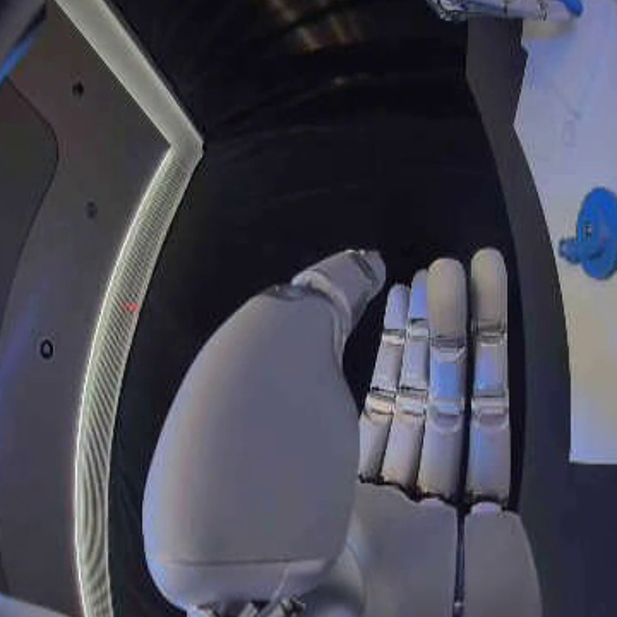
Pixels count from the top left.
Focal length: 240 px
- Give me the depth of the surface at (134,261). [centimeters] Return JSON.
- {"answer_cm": 116.5}
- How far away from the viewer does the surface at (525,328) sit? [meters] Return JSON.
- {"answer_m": 0.246}
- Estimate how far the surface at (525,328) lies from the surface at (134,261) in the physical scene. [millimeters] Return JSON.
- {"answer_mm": 1652}
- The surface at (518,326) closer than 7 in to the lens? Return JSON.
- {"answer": false}
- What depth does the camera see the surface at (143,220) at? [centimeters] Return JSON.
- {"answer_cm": 118.5}
